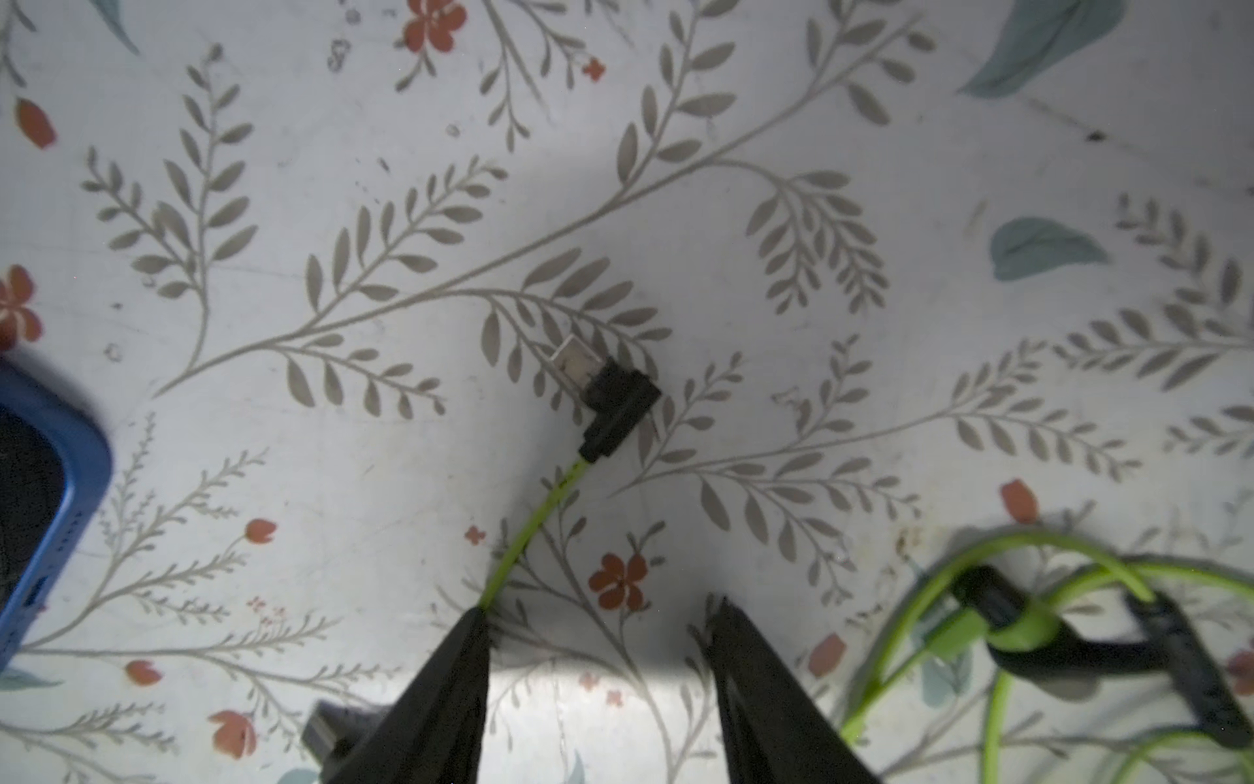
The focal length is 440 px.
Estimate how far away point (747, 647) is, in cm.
8.3
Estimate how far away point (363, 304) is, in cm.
9.1
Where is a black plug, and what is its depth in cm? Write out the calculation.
Pixel: (620, 393)
Edges: (583, 442), (639, 371)
Size in pixels = √((639 - 583)² + (442 - 371)²) = 90 px
True size ≈ 1.8 cm
Distance from the camera = focal length × true size / size in pixels = 440 × 1.8 / 90 = 8.8 cm
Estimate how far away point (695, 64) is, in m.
0.085
